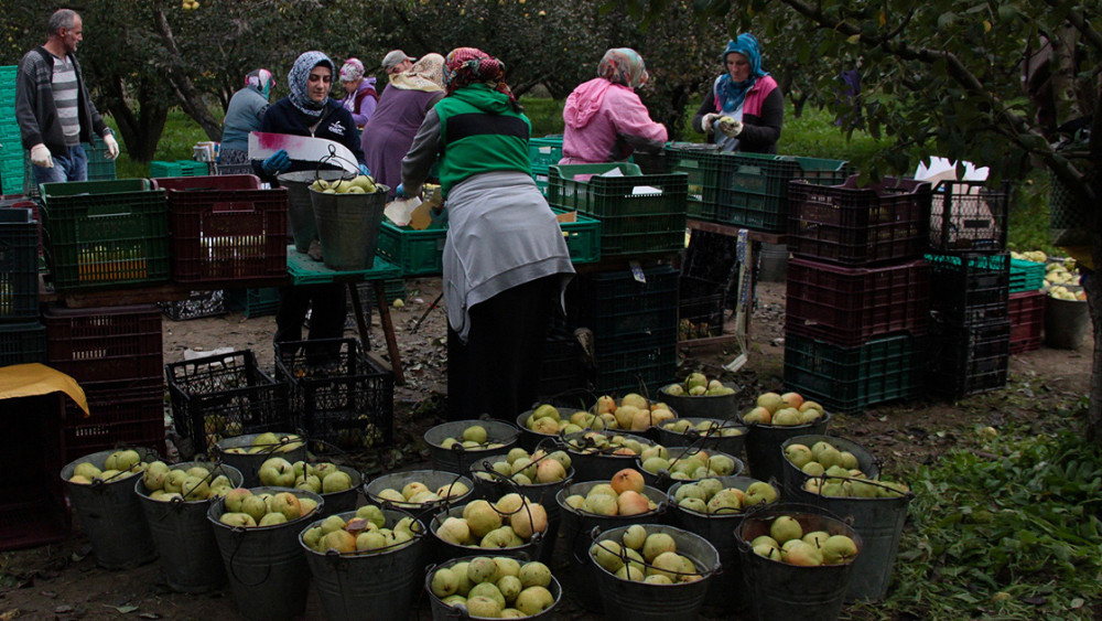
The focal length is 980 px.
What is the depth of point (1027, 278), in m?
8.188
